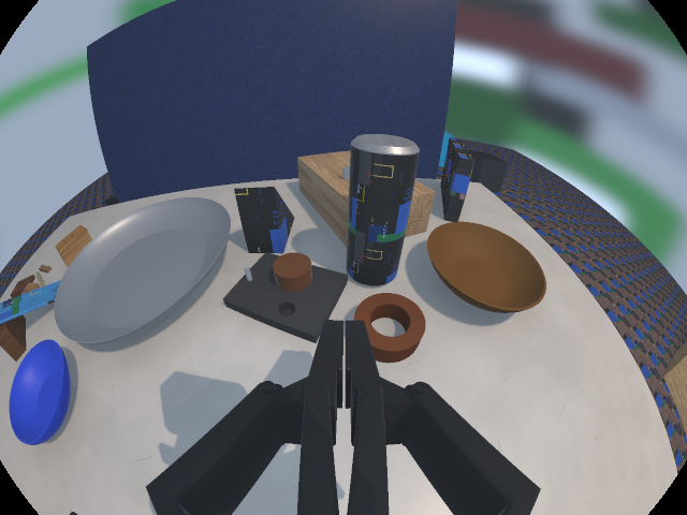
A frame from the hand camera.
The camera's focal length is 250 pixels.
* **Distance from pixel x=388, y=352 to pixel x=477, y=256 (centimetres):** 18.2
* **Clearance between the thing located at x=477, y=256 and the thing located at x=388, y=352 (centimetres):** 3.4
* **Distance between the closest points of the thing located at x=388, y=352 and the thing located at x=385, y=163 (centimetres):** 2.2
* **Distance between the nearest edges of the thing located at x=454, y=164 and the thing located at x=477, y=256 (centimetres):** 5.4
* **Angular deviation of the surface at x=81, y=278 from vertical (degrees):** 56
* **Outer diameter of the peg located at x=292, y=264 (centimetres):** 3.5
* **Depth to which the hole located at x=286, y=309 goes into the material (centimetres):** 1.0
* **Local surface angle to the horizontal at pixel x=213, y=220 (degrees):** 35
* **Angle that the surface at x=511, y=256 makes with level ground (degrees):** 47
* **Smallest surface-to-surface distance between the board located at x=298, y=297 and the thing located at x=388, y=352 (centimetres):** 2.2
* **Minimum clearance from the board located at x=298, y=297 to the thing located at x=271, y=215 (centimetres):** 1.1
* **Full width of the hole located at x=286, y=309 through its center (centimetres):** 1.6
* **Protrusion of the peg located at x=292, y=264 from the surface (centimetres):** 1.7
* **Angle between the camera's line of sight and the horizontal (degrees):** 39
